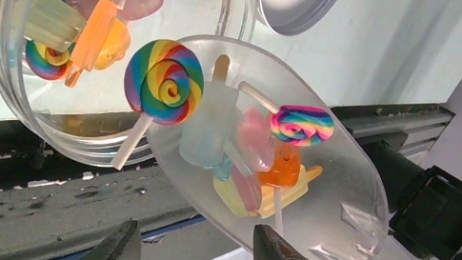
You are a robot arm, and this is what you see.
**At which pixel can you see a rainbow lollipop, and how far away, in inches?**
(x=164, y=80), 5.0 inches

